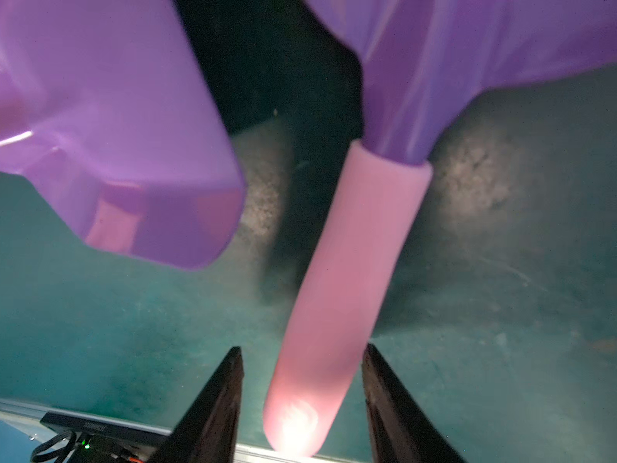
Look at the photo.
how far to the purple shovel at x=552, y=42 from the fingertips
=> 10.4 centimetres
